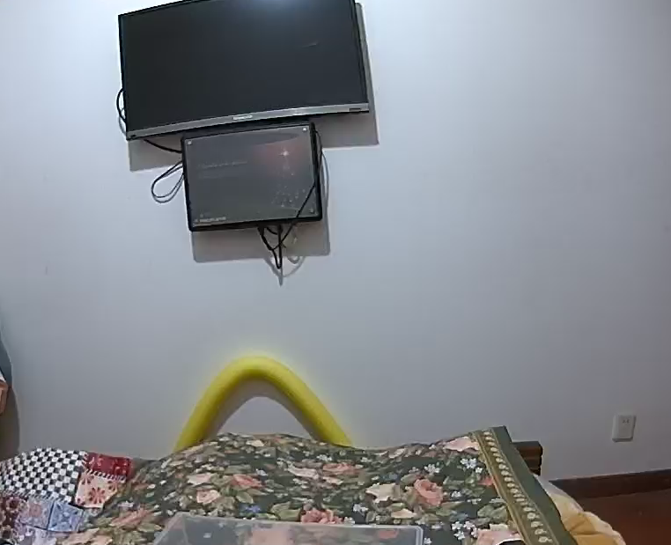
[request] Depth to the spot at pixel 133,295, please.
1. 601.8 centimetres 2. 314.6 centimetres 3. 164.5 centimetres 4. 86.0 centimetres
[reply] 3.
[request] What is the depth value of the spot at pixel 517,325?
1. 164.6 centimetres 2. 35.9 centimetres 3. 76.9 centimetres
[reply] 1.
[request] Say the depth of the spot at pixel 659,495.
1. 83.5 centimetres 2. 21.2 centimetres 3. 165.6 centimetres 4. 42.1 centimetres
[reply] 3.
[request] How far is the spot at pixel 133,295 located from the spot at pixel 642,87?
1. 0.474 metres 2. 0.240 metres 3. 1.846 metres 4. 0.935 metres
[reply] 3.
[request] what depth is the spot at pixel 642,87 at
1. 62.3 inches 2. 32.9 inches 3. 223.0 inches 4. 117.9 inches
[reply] 1.
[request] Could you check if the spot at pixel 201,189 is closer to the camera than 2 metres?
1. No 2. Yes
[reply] 2.
